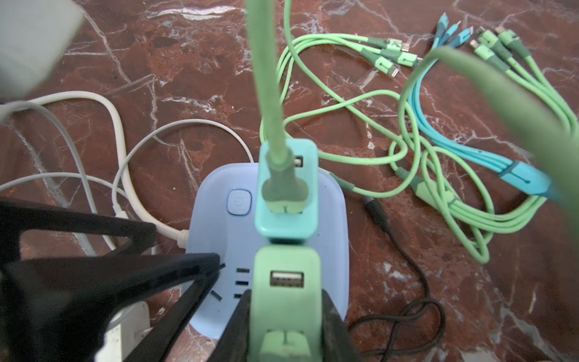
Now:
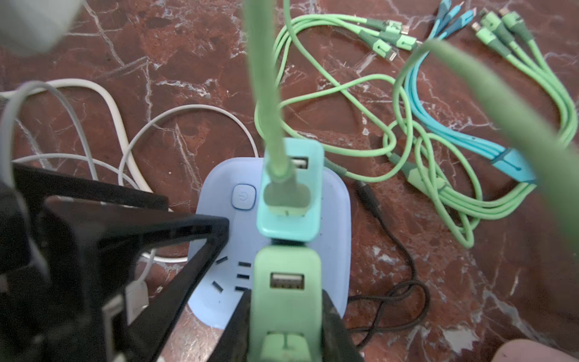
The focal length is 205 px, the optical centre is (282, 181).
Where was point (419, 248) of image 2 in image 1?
[431, 263]
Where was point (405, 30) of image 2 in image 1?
[405, 48]
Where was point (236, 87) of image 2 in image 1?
[241, 102]
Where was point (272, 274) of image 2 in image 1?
moved
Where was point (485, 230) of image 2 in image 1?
[497, 245]
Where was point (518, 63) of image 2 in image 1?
[517, 78]
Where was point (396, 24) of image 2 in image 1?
[396, 42]
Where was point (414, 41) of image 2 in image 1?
[415, 57]
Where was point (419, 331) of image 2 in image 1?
[436, 353]
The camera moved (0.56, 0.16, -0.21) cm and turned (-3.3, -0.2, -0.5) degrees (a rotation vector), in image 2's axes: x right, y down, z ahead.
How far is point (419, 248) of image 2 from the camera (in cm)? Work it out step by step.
Same point in image 1: (431, 263)
Lens distortion: small
With the camera's turn undone = (431, 263) rotated by (3.3, 0.2, 0.5) degrees = (428, 251)
Shift in x = 428 - 419 = 9 px, too small to triangulate
Estimated depth ≈ 14.9 cm
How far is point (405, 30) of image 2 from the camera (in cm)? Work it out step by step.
Same point in image 1: (405, 48)
Lens distortion: small, but non-square pixels can throw off triangulation
Estimated depth ≈ 18.9 cm
